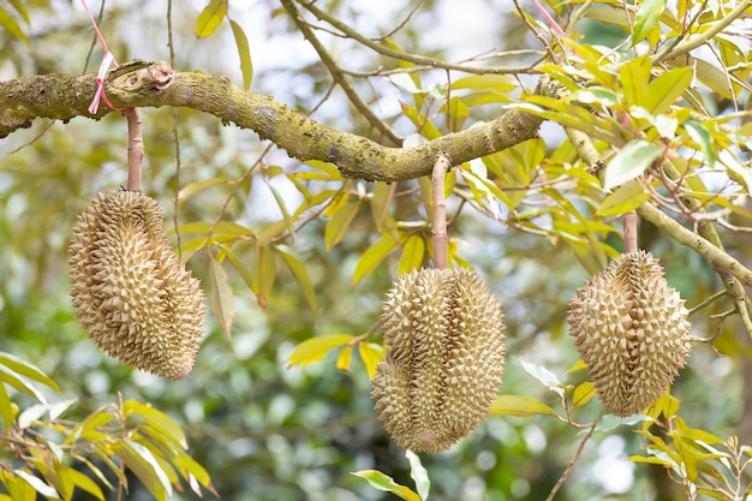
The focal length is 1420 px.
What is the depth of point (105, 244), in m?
1.649
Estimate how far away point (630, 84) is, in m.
1.401
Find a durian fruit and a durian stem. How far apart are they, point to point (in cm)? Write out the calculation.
Durian fruit: at (133, 286), depth: about 162.7 cm
Durian stem: at (440, 212), depth: about 161.2 cm
Offset in the image plane: about 36.0 cm
Depth offset = 162.7 - 161.2 = 1.5 cm
Straight-line distance = sqrt(offset in the image plane^2 + depth offset^2) = sqrt(36.0^2 + 1.5^2) = 36.0 cm
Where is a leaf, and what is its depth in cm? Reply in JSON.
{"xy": [221, 296], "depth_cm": 216.7}
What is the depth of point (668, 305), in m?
1.579
